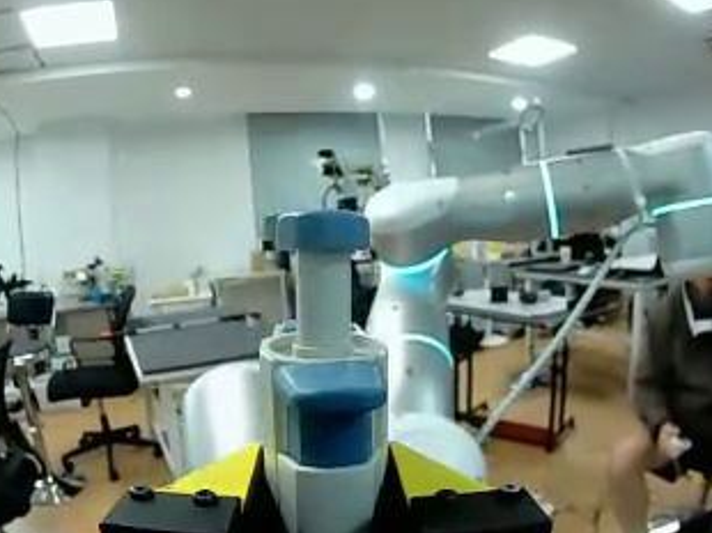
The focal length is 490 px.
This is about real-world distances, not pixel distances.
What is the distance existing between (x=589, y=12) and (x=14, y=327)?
425.5 centimetres

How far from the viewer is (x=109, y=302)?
3369 millimetres

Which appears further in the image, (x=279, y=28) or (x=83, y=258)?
(x=83, y=258)

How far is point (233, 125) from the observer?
522.5 centimetres

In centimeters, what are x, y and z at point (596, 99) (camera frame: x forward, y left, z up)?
(572.0, -325.0, 220.9)

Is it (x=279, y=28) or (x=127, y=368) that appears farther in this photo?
(x=279, y=28)

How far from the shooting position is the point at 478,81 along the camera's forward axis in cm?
478.5

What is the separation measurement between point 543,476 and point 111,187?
466.4 centimetres

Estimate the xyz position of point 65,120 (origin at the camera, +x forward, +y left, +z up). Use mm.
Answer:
(4322, 3038, 1552)

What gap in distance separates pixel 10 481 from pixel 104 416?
1301 mm

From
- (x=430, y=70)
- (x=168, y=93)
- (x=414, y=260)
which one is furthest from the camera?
(x=430, y=70)

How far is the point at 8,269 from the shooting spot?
13.515 feet

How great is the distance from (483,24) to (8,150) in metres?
4.747

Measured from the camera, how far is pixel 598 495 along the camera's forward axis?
1794 mm

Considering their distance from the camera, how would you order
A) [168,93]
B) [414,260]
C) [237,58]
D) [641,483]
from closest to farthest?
[414,260]
[641,483]
[237,58]
[168,93]

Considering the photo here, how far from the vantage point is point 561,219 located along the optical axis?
0.570 m

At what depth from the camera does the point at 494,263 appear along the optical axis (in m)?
4.513

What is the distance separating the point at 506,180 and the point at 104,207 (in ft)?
15.939

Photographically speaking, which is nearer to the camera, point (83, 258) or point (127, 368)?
point (127, 368)

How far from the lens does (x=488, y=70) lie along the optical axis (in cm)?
464.6

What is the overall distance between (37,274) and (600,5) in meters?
5.611

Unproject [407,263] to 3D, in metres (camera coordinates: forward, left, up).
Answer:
(0.616, -0.066, 0.004)

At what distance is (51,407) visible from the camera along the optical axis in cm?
302.1
